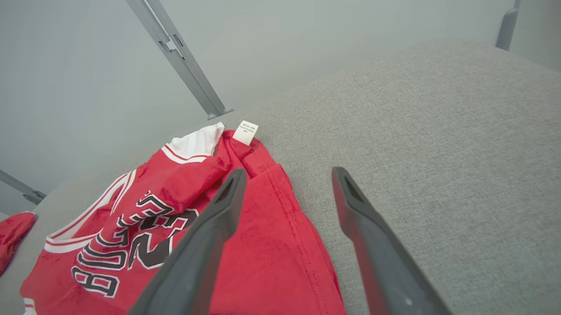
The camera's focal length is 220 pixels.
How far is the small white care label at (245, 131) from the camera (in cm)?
32.0
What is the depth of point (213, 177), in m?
0.26
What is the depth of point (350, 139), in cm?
27.0
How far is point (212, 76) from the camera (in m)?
0.69
